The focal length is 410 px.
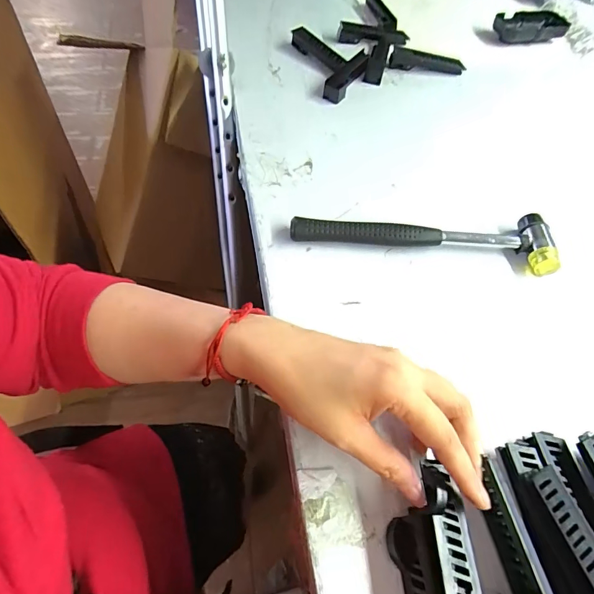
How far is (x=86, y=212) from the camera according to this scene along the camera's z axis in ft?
3.399

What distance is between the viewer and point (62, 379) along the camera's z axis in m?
0.332

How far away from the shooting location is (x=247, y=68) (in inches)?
22.30

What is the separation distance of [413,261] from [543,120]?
34.4 cm

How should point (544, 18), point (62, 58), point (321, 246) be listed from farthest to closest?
point (62, 58), point (544, 18), point (321, 246)

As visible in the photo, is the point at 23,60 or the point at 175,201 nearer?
the point at 175,201

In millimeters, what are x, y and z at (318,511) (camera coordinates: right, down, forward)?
(13, 134, 258)

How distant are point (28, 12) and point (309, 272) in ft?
7.075

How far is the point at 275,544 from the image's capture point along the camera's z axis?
2.907ft

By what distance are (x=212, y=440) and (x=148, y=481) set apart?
0.118 meters

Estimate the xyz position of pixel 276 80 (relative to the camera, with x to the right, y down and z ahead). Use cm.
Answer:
(-2.6, -27.1, 51.6)

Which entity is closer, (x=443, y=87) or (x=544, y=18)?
(x=443, y=87)

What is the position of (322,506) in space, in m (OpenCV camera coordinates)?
(0.016, 0.131, 0.260)

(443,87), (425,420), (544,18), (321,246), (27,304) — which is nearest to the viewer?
(425,420)

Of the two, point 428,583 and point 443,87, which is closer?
point 428,583

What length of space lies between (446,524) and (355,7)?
0.713 m

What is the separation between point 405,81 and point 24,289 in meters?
0.489

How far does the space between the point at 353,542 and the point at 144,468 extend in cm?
26.1

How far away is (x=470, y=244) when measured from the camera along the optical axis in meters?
0.375

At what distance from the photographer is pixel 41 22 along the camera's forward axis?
5.725 ft

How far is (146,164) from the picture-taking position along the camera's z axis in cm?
68.0

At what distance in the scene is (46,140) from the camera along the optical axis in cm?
94.0

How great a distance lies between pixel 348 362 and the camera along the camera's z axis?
23.6cm
